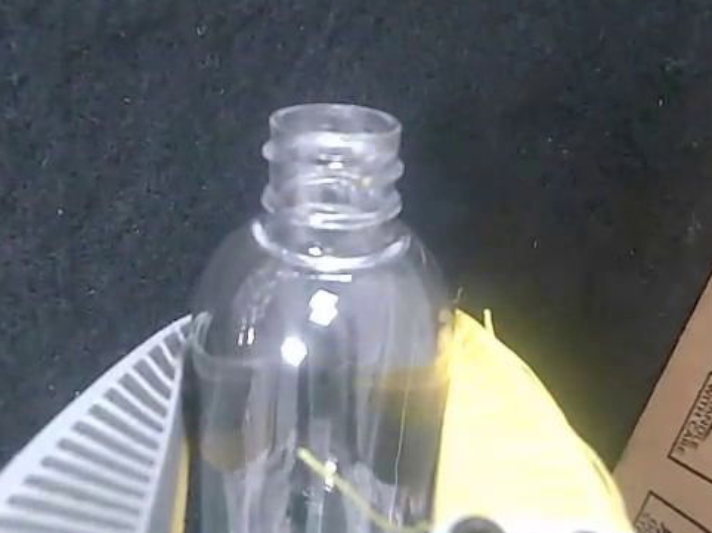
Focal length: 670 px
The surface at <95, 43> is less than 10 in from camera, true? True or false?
True
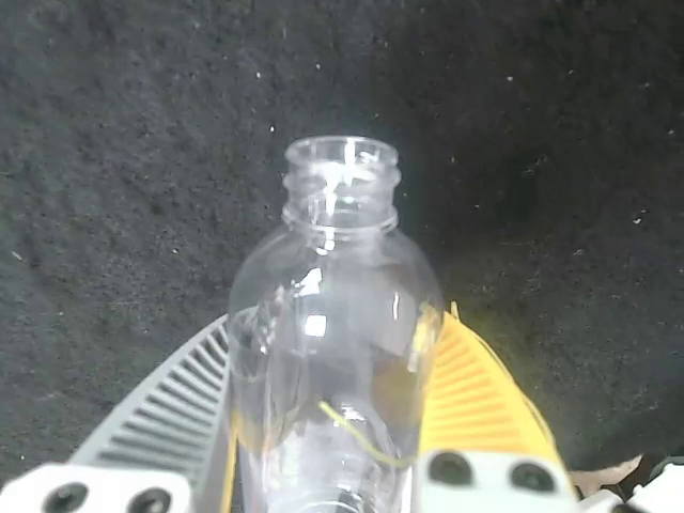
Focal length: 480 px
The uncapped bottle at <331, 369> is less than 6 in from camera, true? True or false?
True
